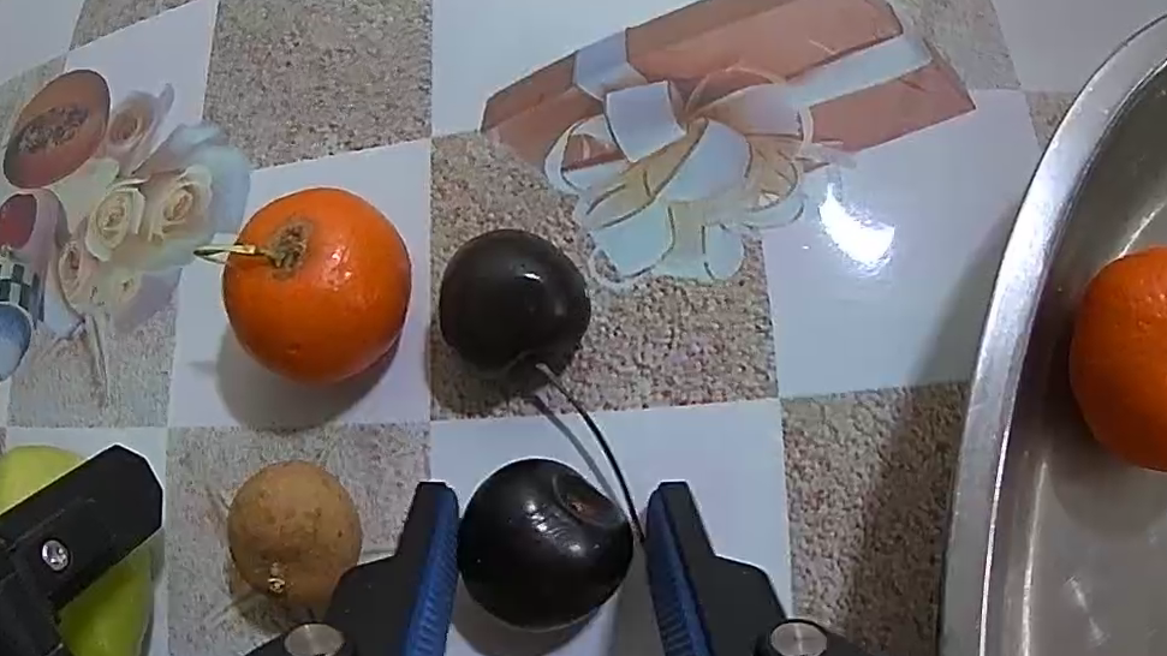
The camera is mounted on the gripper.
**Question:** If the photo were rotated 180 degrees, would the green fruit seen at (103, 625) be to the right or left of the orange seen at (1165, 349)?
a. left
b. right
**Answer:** b.

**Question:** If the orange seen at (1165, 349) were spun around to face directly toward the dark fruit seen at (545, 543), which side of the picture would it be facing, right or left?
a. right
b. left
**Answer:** b.

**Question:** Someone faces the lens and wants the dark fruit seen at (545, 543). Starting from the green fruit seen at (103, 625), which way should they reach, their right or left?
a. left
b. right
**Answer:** a.

